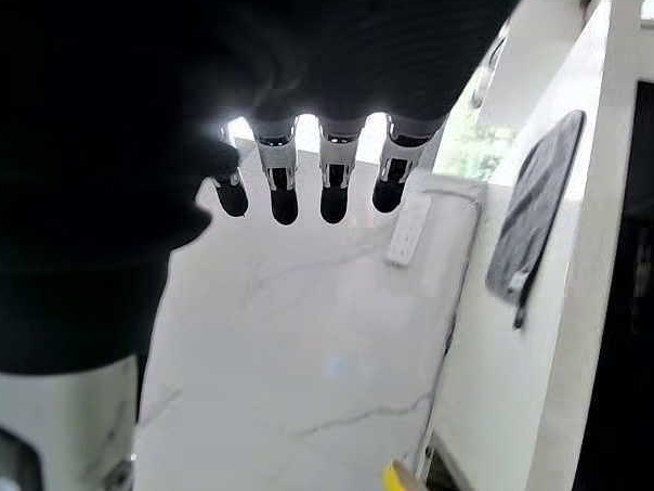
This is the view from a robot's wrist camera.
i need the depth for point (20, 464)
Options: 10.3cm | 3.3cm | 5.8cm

5.8cm

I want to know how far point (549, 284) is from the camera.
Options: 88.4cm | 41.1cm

41.1cm

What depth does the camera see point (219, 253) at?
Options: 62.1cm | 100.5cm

100.5cm

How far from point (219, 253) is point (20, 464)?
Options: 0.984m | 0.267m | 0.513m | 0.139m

0.984m

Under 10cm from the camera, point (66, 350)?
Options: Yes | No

Yes

